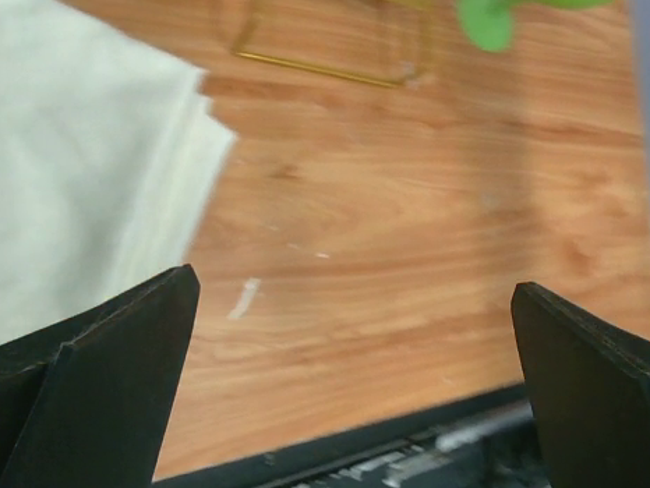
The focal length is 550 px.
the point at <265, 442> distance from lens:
39.8 centimetres
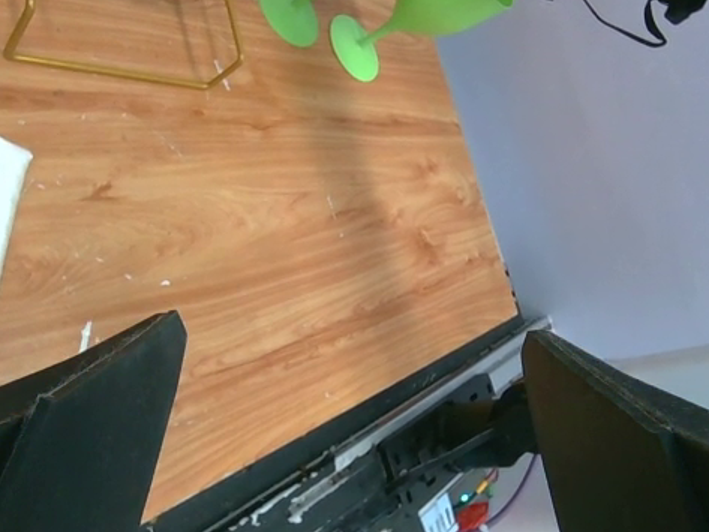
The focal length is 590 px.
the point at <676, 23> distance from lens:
40.3 centimetres
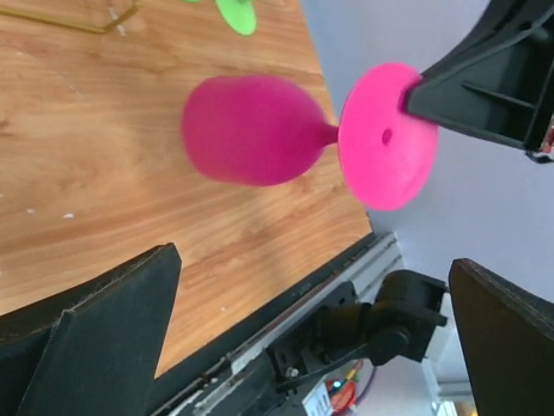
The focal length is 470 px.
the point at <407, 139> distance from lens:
24.4 centimetres
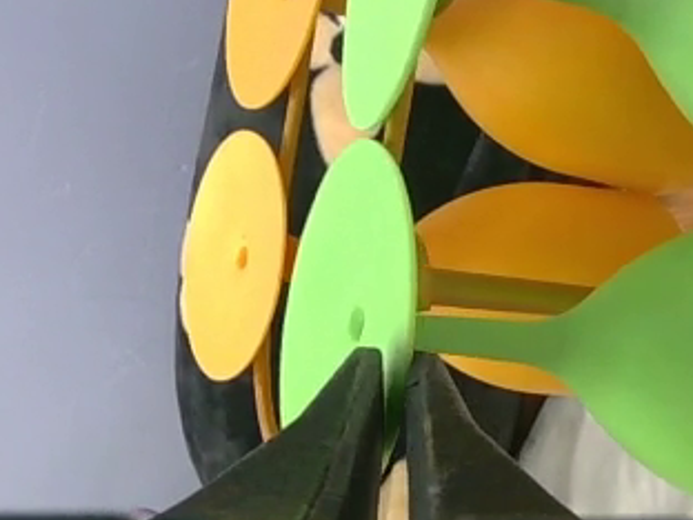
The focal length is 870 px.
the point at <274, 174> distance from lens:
24.5 centimetres
